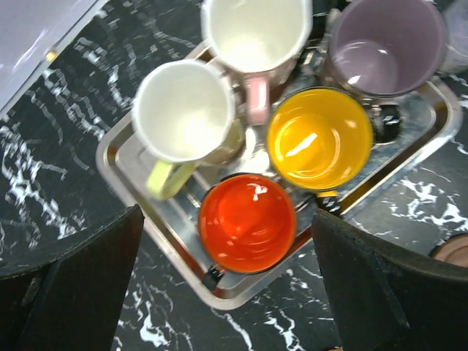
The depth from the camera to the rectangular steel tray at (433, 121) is 30.2 cm.
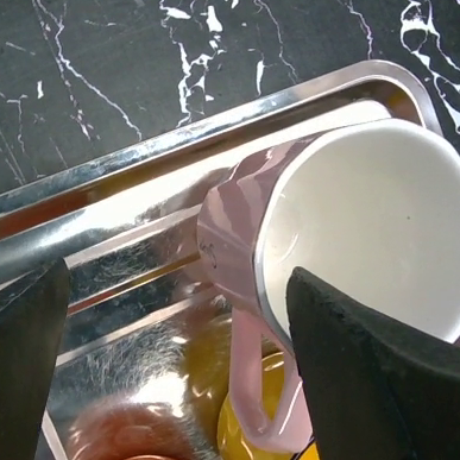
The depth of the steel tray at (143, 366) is 24.3 cm.
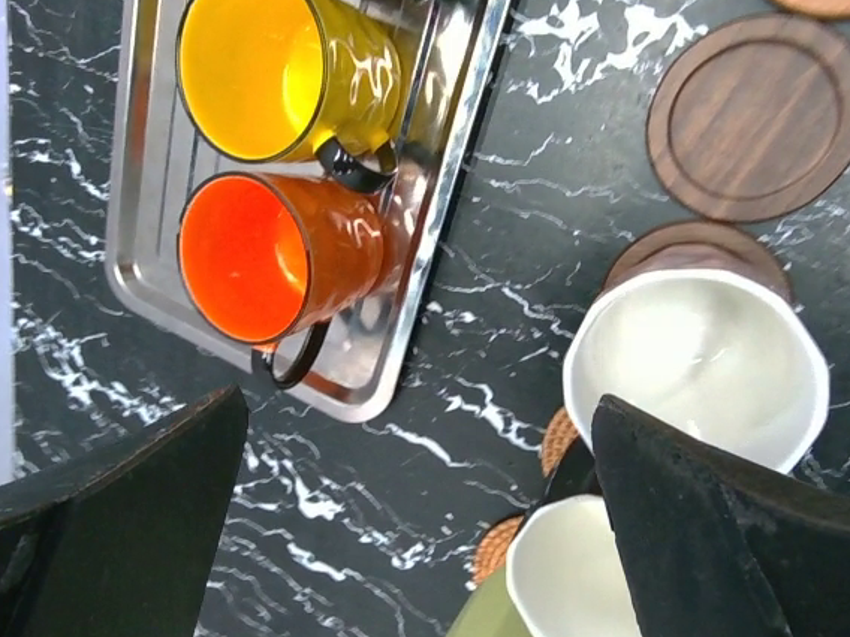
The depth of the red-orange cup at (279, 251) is 36.6 cm.
